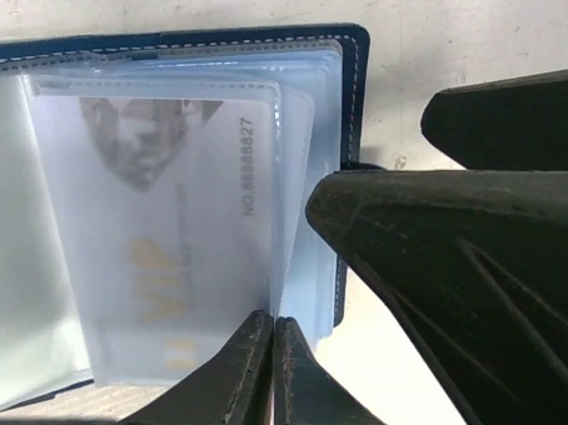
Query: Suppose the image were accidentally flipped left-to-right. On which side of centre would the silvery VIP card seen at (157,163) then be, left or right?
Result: Right
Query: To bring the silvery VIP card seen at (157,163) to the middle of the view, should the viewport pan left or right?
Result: Left
